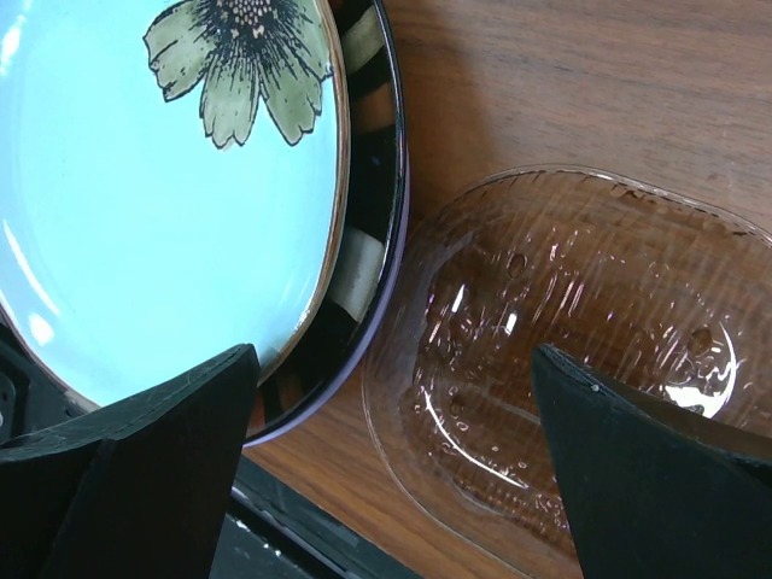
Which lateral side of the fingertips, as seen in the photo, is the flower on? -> left
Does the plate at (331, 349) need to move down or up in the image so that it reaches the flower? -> up
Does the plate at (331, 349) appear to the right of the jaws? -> no
